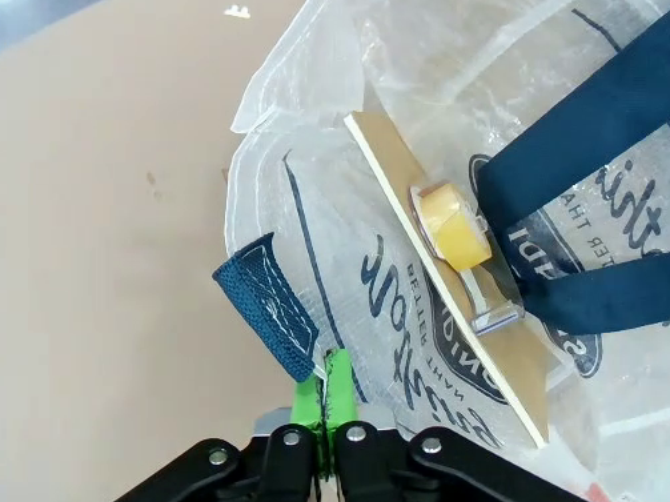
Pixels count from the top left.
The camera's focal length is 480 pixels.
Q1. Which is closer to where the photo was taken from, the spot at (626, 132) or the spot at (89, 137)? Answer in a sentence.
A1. The spot at (626, 132) is in front.

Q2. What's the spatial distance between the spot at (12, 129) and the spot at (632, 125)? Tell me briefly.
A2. ~43.2 centimeters

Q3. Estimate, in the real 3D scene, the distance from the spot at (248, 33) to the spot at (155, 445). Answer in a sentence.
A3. They're about 33.4 centimeters apart.

